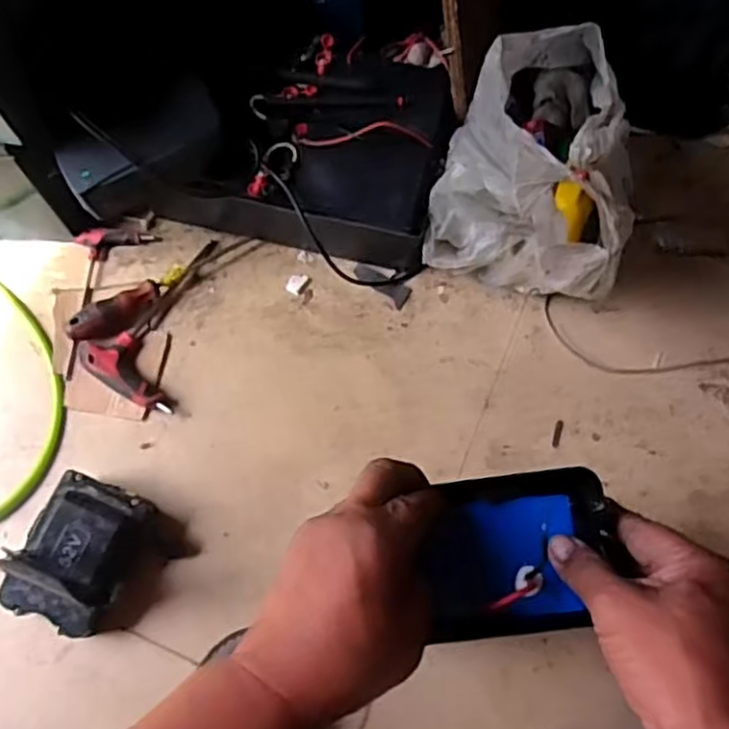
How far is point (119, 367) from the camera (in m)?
0.76
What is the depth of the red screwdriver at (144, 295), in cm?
80.2
